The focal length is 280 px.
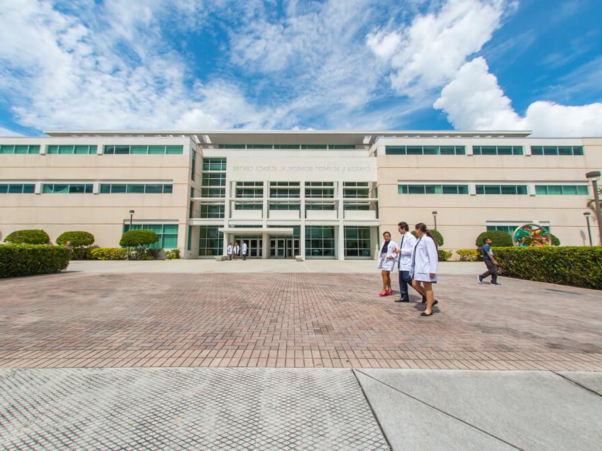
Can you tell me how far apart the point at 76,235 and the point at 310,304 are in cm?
2911

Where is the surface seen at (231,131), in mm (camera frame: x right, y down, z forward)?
(-9010, -12117, 35669)

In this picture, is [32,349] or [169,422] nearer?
[169,422]

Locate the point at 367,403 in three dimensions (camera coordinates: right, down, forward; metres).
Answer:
(0.59, 1.58, 2.50)

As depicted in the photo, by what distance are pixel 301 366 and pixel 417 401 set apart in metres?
1.32

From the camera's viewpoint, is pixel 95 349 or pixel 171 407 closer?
pixel 171 407

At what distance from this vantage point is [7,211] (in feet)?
91.4

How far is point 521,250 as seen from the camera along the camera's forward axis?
12.7m

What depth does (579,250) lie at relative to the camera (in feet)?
33.9

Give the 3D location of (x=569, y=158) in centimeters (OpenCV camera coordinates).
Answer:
(2854, -717, 3084)

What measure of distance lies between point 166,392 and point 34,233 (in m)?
31.7

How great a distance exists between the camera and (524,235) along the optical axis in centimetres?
2255

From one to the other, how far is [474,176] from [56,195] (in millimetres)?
44577

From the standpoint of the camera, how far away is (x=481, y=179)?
30.8 metres

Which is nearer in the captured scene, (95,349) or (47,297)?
(95,349)

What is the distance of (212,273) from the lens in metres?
14.0

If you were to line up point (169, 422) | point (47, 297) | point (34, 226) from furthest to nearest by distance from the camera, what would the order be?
point (34, 226) > point (47, 297) > point (169, 422)

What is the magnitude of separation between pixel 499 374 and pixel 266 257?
1157 inches

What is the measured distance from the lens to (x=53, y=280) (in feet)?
34.7

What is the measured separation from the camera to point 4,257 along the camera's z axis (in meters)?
10.8

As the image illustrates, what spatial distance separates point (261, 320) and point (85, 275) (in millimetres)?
11209

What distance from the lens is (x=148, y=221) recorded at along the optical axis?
29.3 meters

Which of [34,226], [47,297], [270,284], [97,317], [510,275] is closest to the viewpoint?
[97,317]
